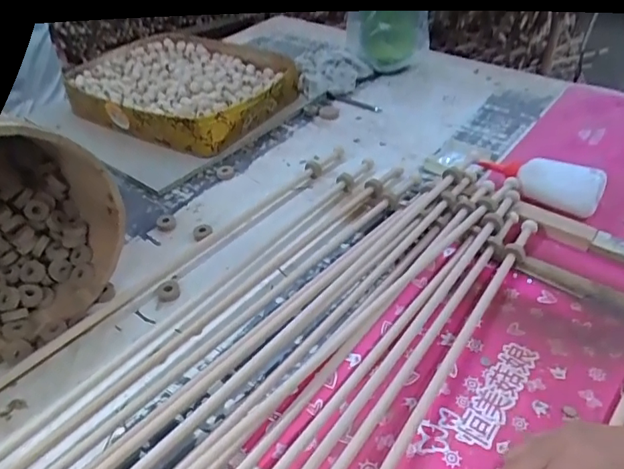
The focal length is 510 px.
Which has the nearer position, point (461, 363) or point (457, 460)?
point (457, 460)

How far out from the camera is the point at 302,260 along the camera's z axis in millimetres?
620

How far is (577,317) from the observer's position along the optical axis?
53.4 cm

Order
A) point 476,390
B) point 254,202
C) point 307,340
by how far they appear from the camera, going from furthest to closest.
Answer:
point 254,202 → point 307,340 → point 476,390

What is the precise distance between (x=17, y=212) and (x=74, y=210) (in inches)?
2.33

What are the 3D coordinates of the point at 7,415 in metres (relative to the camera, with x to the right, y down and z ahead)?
(-0.281, 0.167, 0.469)

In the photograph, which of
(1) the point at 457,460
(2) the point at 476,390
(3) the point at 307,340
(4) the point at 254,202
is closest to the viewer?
(1) the point at 457,460

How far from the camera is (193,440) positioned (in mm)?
445

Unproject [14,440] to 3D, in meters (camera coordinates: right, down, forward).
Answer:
(-0.264, 0.183, 0.450)

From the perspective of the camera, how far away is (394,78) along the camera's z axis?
103.2 centimetres

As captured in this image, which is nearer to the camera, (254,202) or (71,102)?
(254,202)

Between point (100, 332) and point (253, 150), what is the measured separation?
1.320ft

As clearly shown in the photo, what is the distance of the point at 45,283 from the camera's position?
56.7 centimetres

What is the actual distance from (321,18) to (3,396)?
5.376ft

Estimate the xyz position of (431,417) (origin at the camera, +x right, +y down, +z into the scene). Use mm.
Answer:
(107, 164, 455)

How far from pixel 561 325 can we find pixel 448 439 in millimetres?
186

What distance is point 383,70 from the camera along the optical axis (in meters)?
1.036

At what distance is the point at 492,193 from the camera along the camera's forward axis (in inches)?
25.82

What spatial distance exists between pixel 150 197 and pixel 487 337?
49.0 centimetres

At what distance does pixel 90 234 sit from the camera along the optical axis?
583 mm

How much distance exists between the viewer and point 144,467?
1.333 feet

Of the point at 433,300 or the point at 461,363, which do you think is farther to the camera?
the point at 433,300

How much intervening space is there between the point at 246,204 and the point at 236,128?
6.24 inches
